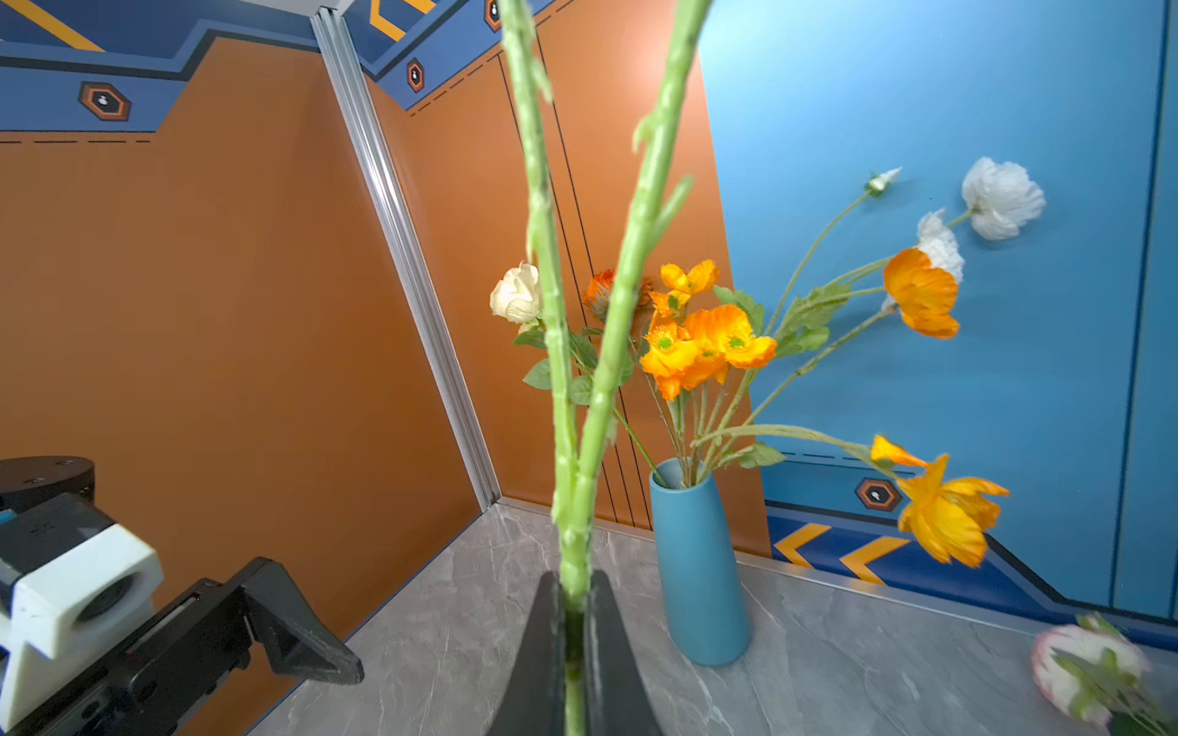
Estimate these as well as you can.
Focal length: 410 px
Q1. the blue vase how wide
A1. About 8.5 cm.

Q2. Based on this photo, what's the distance between the stem located at (861, 200) and the blue vase located at (709, 624)?
A2. Around 45.8 cm, point to point.

